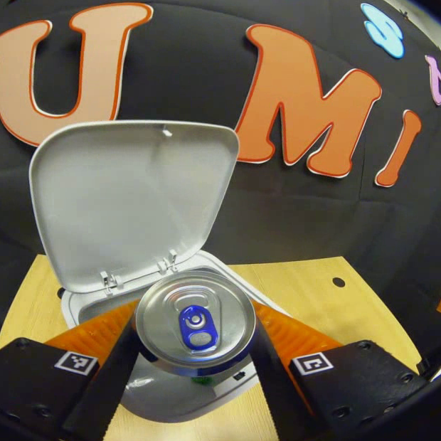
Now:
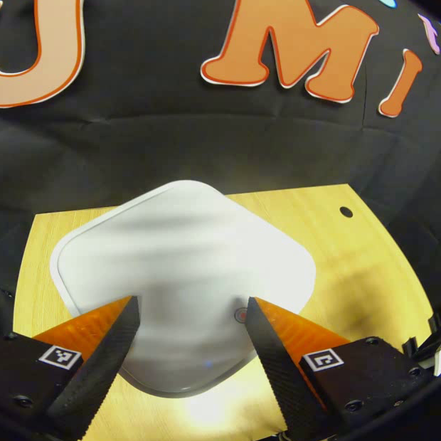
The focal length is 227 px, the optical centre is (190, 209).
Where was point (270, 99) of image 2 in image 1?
[273, 176]
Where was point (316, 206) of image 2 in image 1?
[309, 278]
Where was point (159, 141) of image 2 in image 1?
hidden
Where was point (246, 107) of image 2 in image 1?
[251, 183]
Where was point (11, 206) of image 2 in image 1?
[17, 241]
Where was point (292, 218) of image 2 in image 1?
[285, 288]
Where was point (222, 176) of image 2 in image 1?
[221, 247]
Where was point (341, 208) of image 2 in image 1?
[334, 278]
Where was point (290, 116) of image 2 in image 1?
[290, 193]
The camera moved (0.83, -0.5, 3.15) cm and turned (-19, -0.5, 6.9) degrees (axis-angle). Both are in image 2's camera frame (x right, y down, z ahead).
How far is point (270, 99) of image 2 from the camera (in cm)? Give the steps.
Match in image 1: (273, 176)
Lens distortion: too large to triangulate
Depth by eye ~ 36.0 cm
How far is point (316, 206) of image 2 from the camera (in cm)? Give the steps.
Match in image 1: (309, 278)
Lens distortion: too large to triangulate
Depth by eye ~ 65.5 cm
